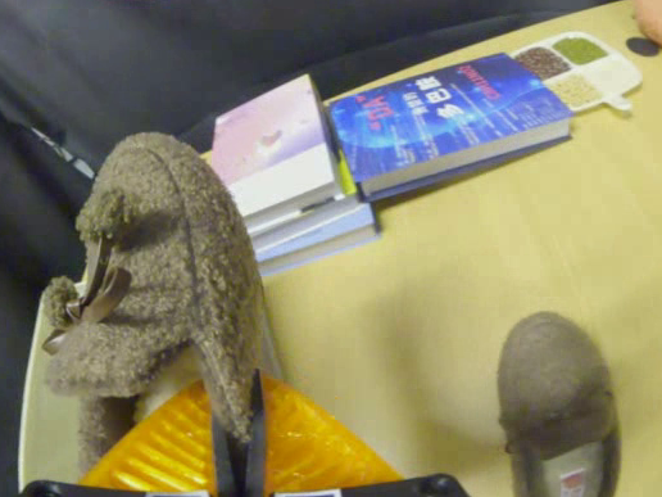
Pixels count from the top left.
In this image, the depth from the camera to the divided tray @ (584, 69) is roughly 45.6 cm.
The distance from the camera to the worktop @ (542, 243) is 38.4 cm.
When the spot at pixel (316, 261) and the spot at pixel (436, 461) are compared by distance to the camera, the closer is the spot at pixel (436, 461).
